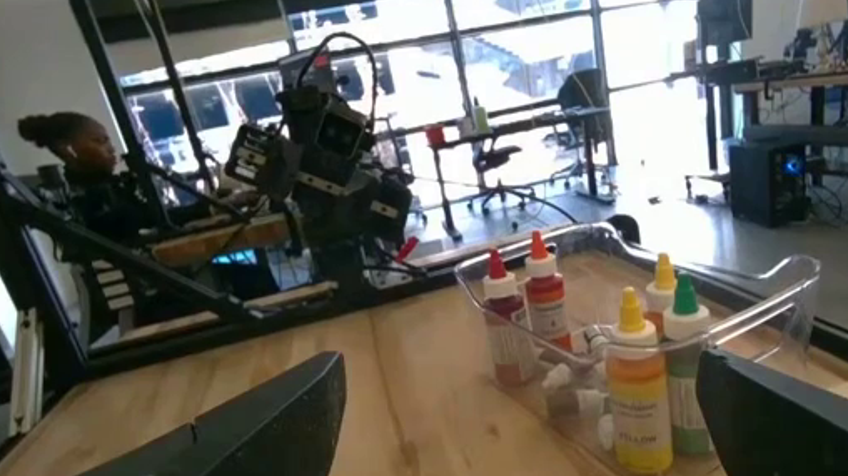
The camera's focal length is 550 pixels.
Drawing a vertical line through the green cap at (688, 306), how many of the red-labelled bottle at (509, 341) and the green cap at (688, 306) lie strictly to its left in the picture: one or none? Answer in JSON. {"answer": "one"}
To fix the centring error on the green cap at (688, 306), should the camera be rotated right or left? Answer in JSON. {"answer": "right"}
